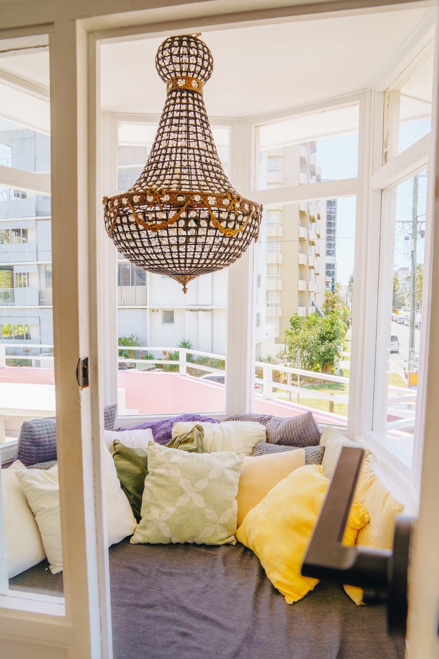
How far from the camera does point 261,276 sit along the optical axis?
264cm

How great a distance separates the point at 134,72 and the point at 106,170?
636 millimetres

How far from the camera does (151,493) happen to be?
185cm

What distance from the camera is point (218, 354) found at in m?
2.73

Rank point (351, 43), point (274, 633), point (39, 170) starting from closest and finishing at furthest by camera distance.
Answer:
point (39, 170), point (274, 633), point (351, 43)

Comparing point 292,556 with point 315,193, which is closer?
point 292,556

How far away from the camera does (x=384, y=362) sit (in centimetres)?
219

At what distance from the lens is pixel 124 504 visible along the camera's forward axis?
185 centimetres

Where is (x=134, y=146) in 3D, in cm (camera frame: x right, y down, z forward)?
(-53, -115, 262)

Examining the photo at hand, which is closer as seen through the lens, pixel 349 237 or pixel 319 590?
pixel 319 590

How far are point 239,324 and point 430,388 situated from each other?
6.39 ft

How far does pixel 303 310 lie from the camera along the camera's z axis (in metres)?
2.52

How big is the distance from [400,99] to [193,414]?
197cm

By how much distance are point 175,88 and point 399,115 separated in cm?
125

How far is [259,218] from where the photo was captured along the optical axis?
1.38 metres

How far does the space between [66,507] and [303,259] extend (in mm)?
1988

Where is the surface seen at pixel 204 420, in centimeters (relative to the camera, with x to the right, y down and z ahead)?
(-9, 52, 241)

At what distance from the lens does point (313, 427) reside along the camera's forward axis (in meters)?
2.21

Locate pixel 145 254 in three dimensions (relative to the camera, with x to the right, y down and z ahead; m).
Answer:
(-0.23, -0.23, 1.30)

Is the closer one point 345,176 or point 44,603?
point 44,603

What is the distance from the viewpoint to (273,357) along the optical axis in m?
2.65

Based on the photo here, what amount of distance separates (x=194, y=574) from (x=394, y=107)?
231cm

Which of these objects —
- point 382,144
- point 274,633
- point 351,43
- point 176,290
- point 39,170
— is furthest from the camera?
point 176,290
